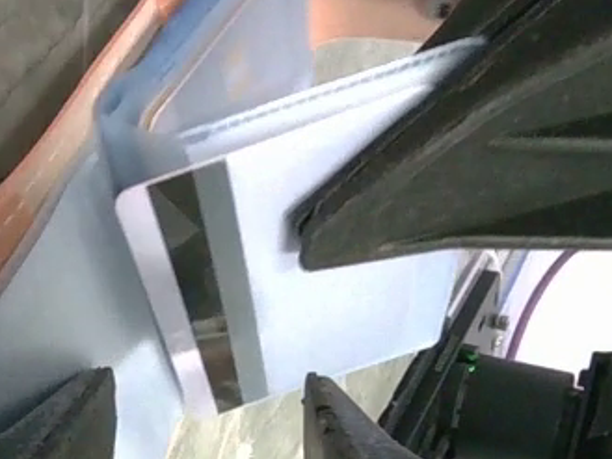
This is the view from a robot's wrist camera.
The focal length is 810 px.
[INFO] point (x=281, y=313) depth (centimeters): 15.6
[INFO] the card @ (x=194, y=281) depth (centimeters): 13.9
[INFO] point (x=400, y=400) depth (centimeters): 38.9
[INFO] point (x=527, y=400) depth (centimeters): 41.1
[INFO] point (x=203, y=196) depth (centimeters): 12.7
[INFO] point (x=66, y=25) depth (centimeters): 14.6
